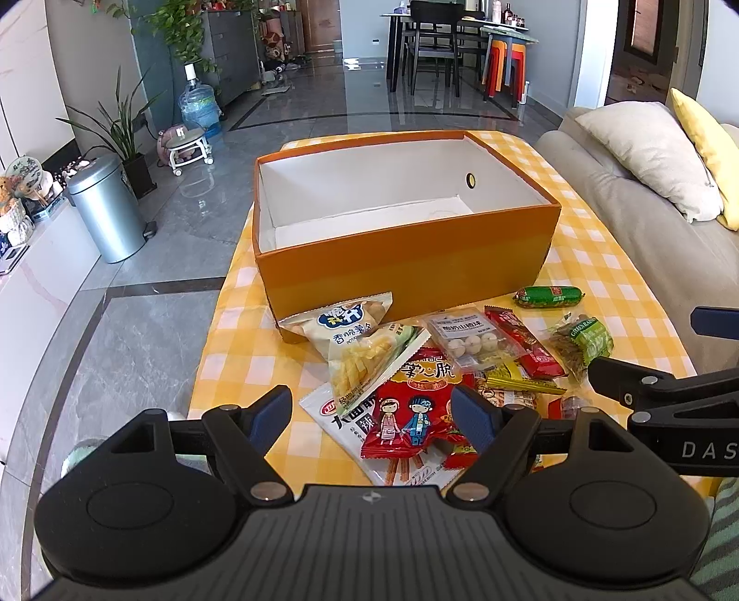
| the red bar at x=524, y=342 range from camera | 282 mm. |
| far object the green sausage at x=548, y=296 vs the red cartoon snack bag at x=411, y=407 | The green sausage. |
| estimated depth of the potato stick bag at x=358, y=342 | 263 mm. |
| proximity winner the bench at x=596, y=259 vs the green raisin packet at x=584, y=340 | The green raisin packet. |
